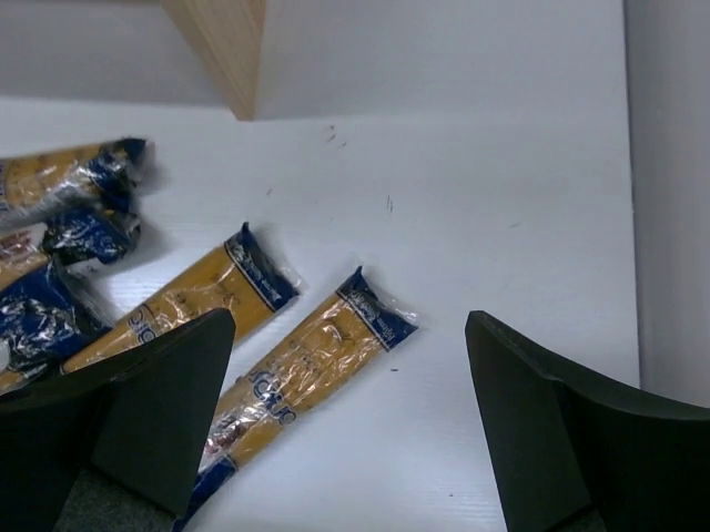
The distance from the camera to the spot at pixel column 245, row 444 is 0.356 m.
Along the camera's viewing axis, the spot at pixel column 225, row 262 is 0.384 m out.
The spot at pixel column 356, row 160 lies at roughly 0.422 m from the camera.
